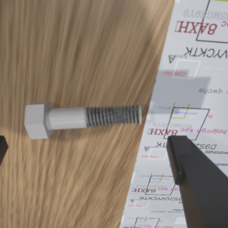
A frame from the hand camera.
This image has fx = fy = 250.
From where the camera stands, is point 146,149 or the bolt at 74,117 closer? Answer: When point 146,149 and the bolt at 74,117 are compared by distance to the camera, the closer is the bolt at 74,117.
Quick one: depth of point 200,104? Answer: The distance from the camera to point 200,104 comes out to 120 mm.
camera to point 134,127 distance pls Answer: The distance between the lens and point 134,127 is 129 mm.
